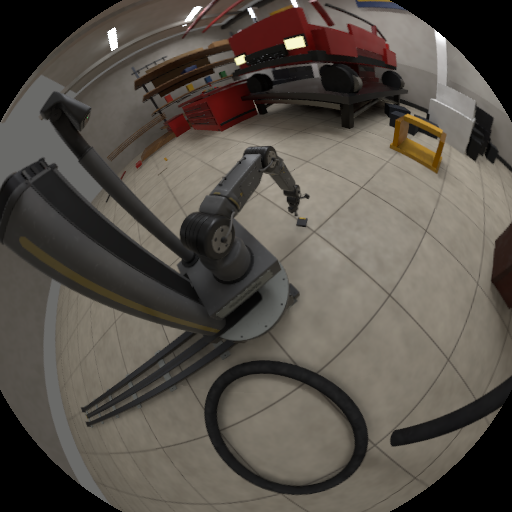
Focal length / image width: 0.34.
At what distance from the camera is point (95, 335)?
3.961 feet

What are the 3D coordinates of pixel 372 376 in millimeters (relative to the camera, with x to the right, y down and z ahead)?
(561, 580, 561)

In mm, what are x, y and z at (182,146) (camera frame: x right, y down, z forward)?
(-1600, -2384, 3034)

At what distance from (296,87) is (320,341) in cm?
332.4

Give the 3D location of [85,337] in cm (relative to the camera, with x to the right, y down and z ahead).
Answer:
(-214.1, 102.3, 125.0)

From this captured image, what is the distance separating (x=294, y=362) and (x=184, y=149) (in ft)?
12.311

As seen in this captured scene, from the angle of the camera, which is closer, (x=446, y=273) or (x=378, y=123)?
(x=446, y=273)

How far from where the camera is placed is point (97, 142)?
3.748 metres

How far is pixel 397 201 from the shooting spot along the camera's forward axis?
95.8 centimetres

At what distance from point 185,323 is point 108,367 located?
60.35 inches

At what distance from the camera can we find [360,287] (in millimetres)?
802

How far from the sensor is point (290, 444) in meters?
0.487

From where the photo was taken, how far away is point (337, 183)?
3.939ft

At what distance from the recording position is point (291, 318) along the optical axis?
0.843 meters

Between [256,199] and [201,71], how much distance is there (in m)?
6.571

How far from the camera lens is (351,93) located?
3.883 feet

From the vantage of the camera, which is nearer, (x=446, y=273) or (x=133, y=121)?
(x=446, y=273)

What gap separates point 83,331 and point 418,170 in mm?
4274

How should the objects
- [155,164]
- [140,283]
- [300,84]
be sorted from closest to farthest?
[140,283] < [300,84] < [155,164]

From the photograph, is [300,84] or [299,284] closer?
[299,284]

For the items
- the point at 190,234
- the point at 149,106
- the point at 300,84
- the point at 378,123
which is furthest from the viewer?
the point at 149,106

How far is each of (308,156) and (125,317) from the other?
90.84 inches

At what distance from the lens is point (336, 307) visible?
2.616 ft
